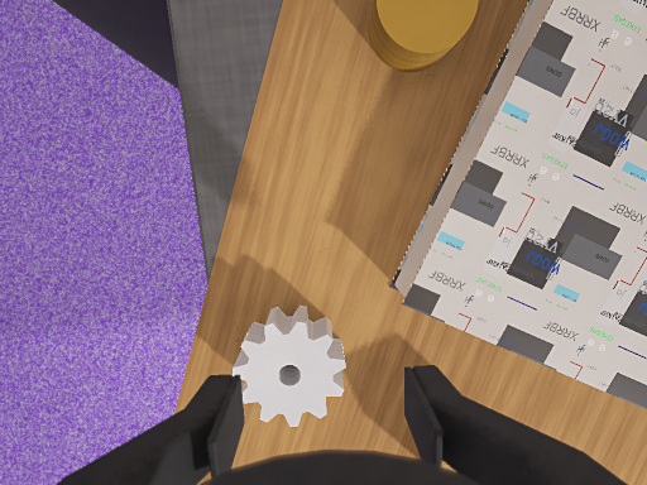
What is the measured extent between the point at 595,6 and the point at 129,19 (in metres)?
0.24

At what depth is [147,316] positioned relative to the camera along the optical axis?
3.632 feet

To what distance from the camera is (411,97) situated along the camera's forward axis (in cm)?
14.9

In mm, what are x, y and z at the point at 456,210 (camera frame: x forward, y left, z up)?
(132, -50, 12)

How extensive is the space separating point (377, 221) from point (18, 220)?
130.1 centimetres

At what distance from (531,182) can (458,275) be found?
0.04 m

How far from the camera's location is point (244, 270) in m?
0.16

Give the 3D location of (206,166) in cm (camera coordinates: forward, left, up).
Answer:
(15.2, 5.1, 3.3)

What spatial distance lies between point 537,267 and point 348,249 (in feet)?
0.25

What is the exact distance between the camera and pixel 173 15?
14.3 centimetres

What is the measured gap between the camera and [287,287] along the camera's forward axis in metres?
0.16

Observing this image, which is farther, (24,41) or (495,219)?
(24,41)

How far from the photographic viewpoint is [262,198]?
0.15 meters

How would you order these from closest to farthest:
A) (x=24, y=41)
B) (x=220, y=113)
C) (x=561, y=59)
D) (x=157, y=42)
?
(x=561, y=59) → (x=220, y=113) → (x=157, y=42) → (x=24, y=41)

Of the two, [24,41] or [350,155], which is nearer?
[350,155]

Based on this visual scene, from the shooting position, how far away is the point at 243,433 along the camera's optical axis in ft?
0.56

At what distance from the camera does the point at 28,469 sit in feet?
3.88
